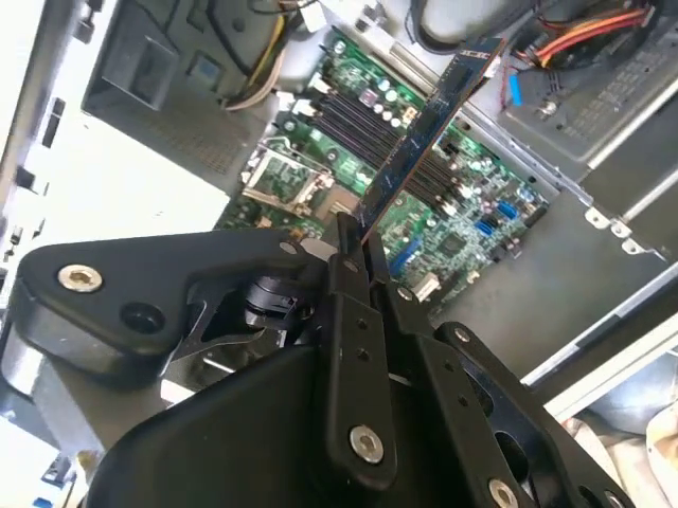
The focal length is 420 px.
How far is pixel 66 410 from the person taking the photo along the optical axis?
2.55 inches

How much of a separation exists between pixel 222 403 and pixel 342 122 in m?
0.305

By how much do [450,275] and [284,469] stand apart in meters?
0.386

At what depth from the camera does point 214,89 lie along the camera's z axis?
1.111ft

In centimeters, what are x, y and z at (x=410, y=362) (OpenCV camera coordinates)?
(1.6, 2.4, 9.3)

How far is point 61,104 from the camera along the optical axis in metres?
0.191

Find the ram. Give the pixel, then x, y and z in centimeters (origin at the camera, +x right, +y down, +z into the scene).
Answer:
(423, 131), at (2.8, -4.0, 13.9)

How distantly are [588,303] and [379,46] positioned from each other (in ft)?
0.817

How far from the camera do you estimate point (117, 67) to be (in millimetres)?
192

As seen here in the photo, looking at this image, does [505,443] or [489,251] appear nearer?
[505,443]

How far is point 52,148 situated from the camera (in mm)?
202

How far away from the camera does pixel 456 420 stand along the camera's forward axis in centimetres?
7.3

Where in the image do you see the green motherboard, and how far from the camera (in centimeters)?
[465,229], 40.1 centimeters

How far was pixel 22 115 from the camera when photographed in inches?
7.46

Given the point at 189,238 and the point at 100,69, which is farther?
the point at 100,69

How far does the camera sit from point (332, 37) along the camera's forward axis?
321 mm

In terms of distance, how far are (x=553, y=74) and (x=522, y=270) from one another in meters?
0.174

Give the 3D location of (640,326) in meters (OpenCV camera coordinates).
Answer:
(0.190, 0.046, 0.261)
